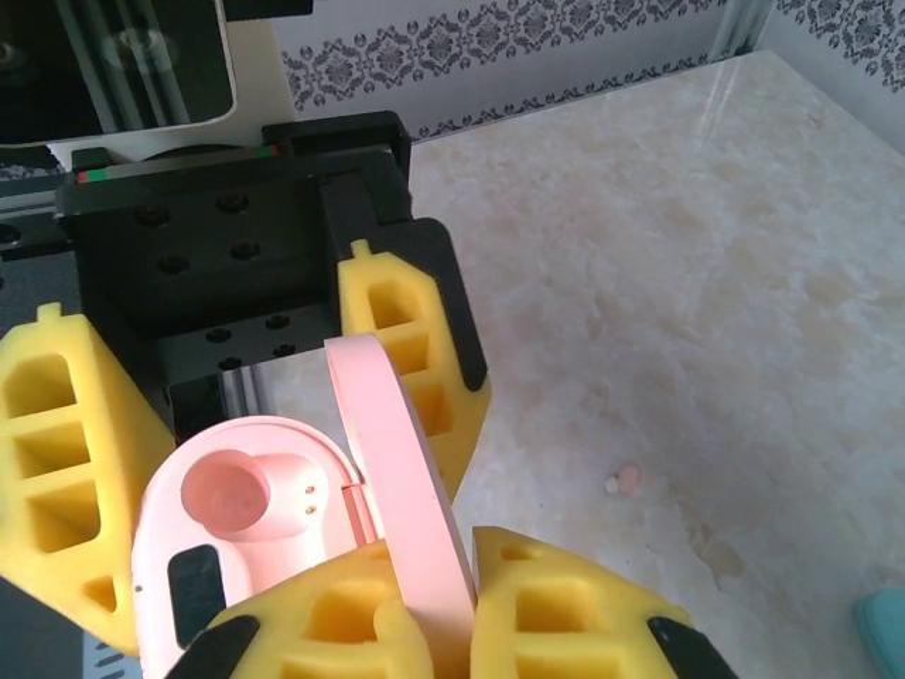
If the picture were gradually cropped from its left side, which of the lid located at (403, 483) or the tiny pink earbud located at (622, 480) would survive longer?
[A] the tiny pink earbud [B] the lid
Answer: A
Suppose a caption reads 'the lid located at (403, 483) appears on the right side of the tiny pink earbud located at (622, 480)'. Is the caption correct?
[A] no [B] yes
Answer: A
